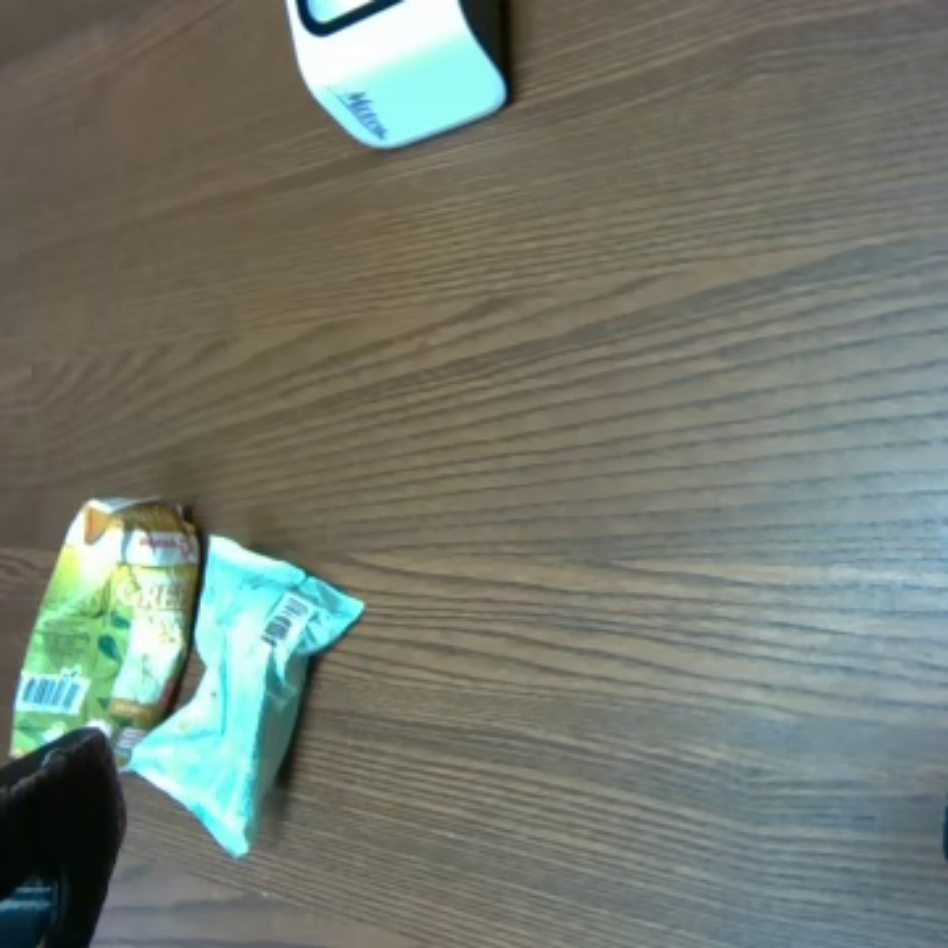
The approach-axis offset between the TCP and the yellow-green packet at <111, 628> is 0.28 m.
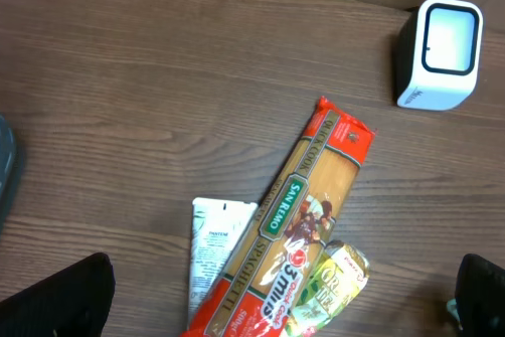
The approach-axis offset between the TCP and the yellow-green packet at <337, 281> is 0.18 m.
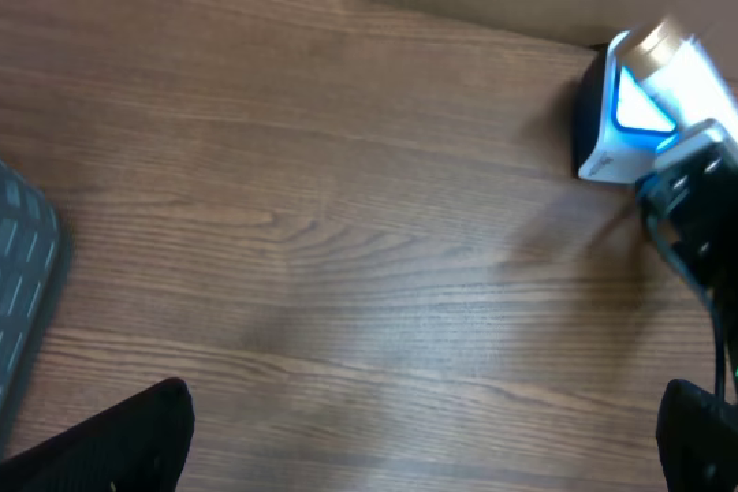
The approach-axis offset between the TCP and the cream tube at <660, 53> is 0.28 m.
